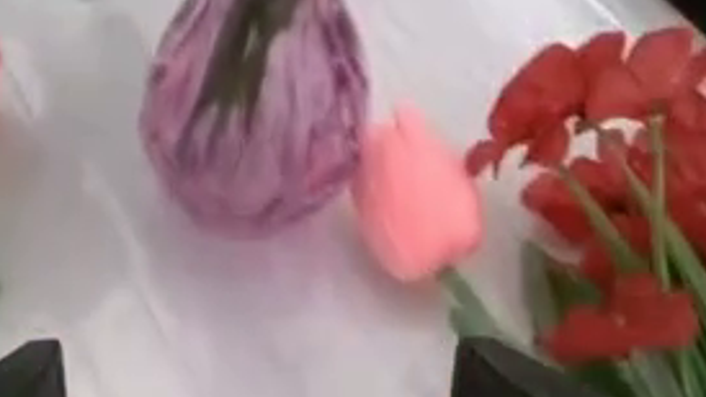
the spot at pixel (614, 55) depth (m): 0.24
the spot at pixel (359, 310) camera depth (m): 0.25
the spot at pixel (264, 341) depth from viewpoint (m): 0.23
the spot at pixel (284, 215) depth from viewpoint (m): 0.22
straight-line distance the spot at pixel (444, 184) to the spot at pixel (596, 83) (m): 0.05
